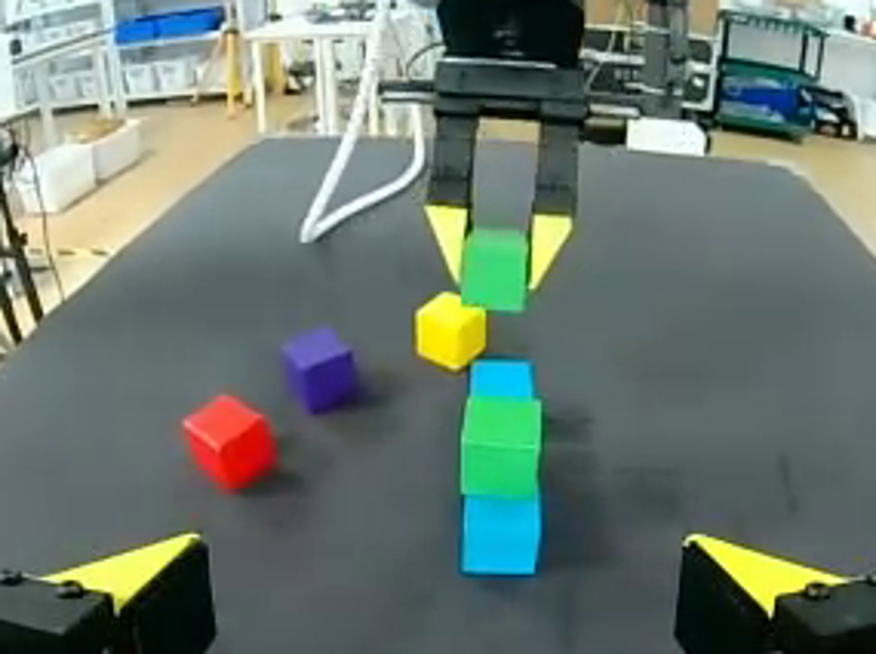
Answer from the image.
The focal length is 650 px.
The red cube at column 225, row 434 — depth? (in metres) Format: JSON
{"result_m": 0.28}
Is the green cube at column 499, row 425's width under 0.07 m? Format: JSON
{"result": true}
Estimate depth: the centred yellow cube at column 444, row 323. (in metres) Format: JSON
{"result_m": 0.37}
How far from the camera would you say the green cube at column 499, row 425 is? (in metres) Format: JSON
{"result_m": 0.25}
